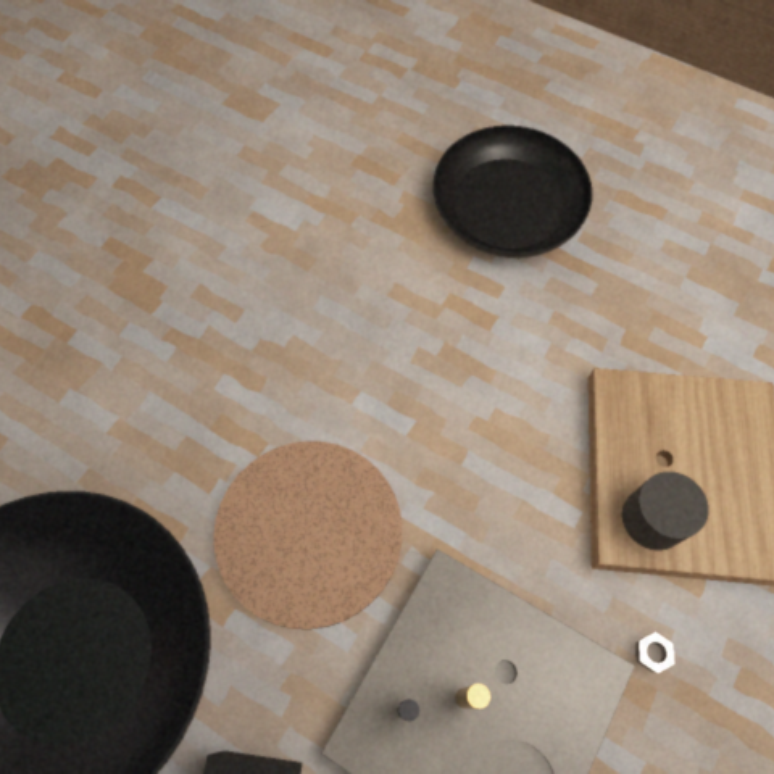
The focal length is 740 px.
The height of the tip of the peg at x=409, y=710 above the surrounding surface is 0.039 m.
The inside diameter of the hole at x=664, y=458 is 0.010 m.
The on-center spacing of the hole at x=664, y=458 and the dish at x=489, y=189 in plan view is 0.193 m.
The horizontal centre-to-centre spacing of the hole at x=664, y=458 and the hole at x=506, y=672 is 0.143 m.
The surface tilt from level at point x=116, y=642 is 0°.
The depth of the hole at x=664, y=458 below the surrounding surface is 0.009 m.
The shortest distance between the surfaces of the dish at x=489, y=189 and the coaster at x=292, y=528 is 0.148 m.
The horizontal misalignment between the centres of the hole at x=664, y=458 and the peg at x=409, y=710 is 0.190 m.
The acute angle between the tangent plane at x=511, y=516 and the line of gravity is 90°.
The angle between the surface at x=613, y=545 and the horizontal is 0°.
